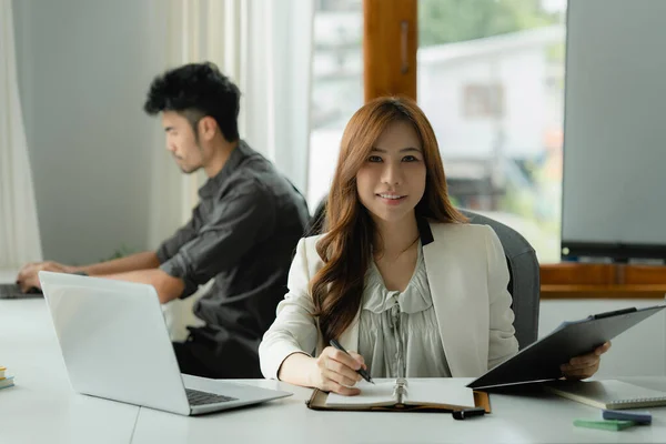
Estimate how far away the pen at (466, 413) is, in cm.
242.6
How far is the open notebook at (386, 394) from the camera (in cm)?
250.8
